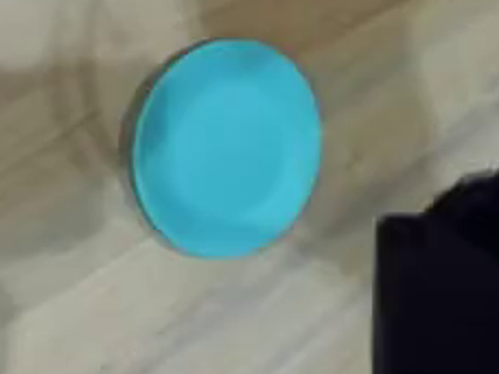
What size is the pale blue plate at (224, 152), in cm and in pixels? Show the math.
True size ≈ 11.3 cm
Edge pixels: (226, 40), (226, 256)
Apparent size = 256 - 40 = 216 px
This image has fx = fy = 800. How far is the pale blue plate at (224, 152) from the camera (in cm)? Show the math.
Depth = focal length * true size / apparent size = 800 * 11.3 / 216 = 41.9 cm
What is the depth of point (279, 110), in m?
0.435
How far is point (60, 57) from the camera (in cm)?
36.2
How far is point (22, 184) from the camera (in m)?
0.355
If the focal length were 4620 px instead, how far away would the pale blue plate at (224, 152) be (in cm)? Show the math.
Depth = focal length * true size / apparent size = 4620 * 11.3 / 216 = 241.7 cm
